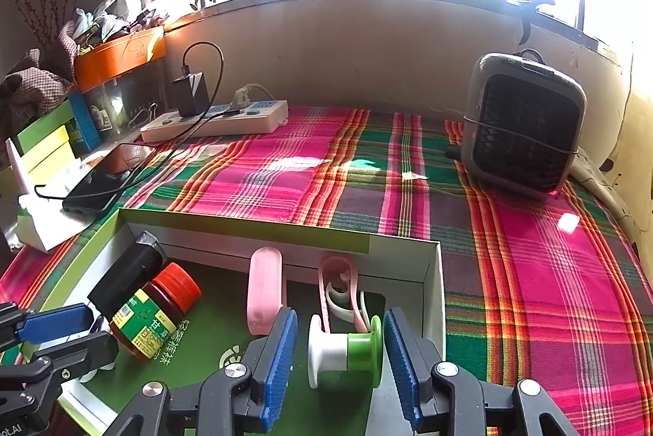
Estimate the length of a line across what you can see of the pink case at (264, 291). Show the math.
True size ≈ 1.9 cm
Endpoints: (247, 291), (283, 291)
Size in the image = 283 - 247 = 36 px
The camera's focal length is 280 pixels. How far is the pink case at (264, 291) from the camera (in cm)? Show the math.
Distance from the camera = focal length · true size / size in the image = 280 · 1.9 / 36 = 14.8 cm
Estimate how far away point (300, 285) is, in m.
0.169
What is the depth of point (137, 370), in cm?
12.4
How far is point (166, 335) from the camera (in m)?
0.131
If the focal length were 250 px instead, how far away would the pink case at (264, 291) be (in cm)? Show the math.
Distance from the camera = focal length · true size / size in the image = 250 · 1.9 / 36 = 13.2 cm
